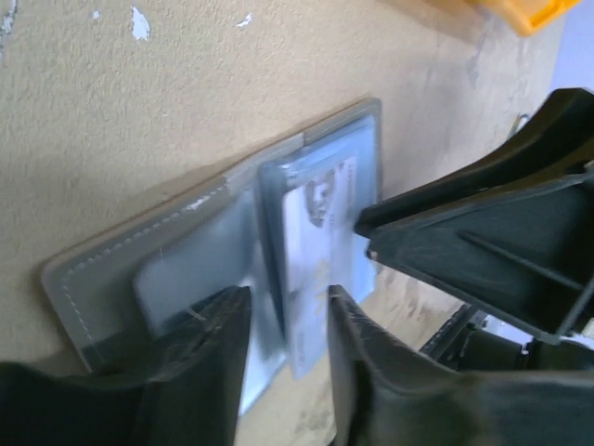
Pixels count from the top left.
The spot at (124, 160) appears at a camera distance of 10.8 centimeters.
The distance between the lens and the spot at (292, 388) is 20.6 centimeters.
Relative to the camera, the spot at (277, 335) is deeper than the spot at (116, 22) by 7.9 centimeters.
The camera sees the spot at (83, 205) at a depth of 10.2 centimeters.
The distance separating the spot at (124, 160) and the spot at (83, 166) is roughly 1.1 centimeters.
The camera is separated from the spot at (83, 166) by 10.0 centimeters.
